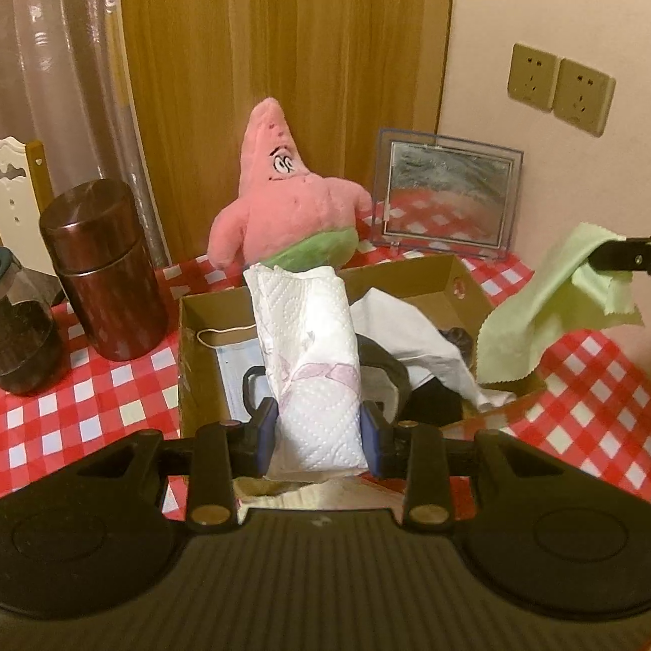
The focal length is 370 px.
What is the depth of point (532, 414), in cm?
35.5
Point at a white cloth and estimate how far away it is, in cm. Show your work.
Pixel: (306, 335)
Edge pixels: (266, 375), (358, 364)
Apparent size = √((358 − 266)² + (375 − 364)²) = 93 px
Physical size ≈ 4.0 cm
Distance from the camera = focal length × physical size ÷ apparent size = 370 × 4.0 ÷ 93 = 15.9 cm
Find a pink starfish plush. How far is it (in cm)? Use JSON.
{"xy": [292, 218], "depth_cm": 41.1}
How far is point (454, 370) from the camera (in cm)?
33.2
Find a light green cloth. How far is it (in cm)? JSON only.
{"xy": [568, 297], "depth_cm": 21.1}
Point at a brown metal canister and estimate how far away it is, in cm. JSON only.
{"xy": [92, 234], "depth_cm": 30.3}
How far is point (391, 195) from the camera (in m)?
0.510
